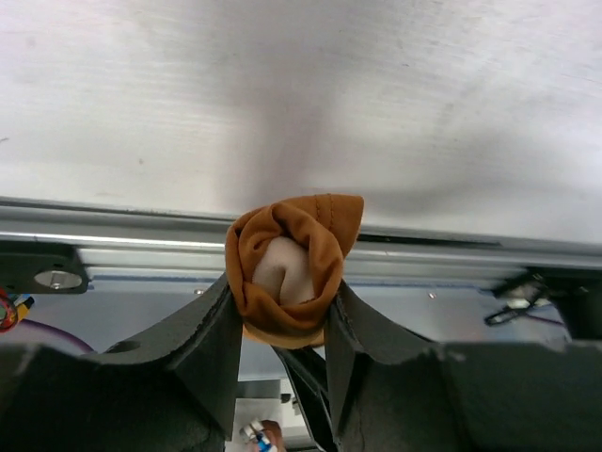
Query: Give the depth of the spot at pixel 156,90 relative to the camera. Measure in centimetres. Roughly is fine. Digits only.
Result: 15
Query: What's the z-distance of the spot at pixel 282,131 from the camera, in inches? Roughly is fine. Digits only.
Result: 7
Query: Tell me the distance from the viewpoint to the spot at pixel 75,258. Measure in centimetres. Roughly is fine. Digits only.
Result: 26
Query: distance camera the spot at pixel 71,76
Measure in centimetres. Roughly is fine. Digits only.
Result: 14
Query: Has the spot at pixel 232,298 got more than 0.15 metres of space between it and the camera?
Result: no
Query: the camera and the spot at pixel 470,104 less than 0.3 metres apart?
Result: yes
